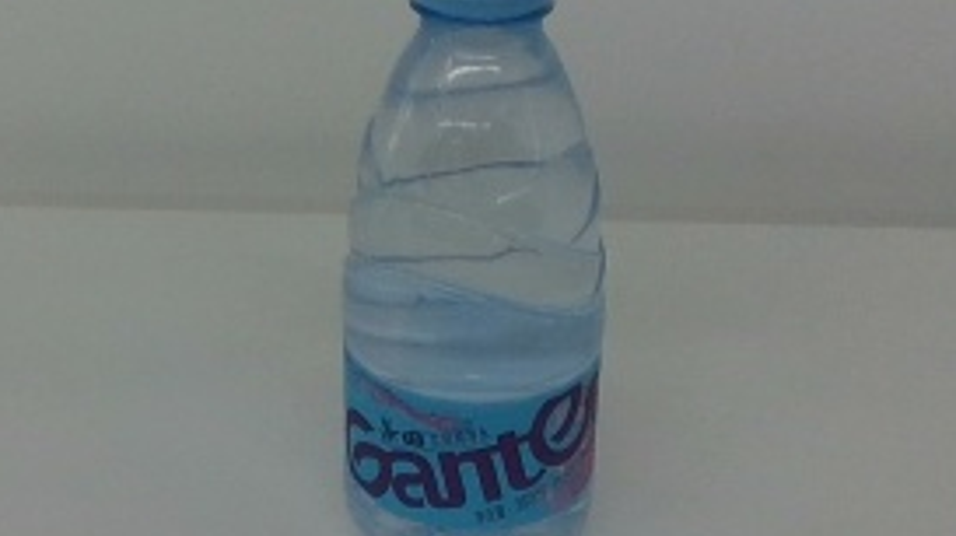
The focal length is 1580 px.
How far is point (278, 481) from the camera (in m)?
0.446
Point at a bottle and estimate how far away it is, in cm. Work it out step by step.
Position in the image: (478, 253)
Opposite edges: (348, 255), (604, 255)
Span in pixels = 604 - 348 = 256 px
True span ≈ 5.9 cm
Depth = focal length × true span / span in pixels = 1580 × 5.9 / 256 = 36.4 cm
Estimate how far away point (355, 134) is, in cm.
64.9
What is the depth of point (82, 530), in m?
0.427
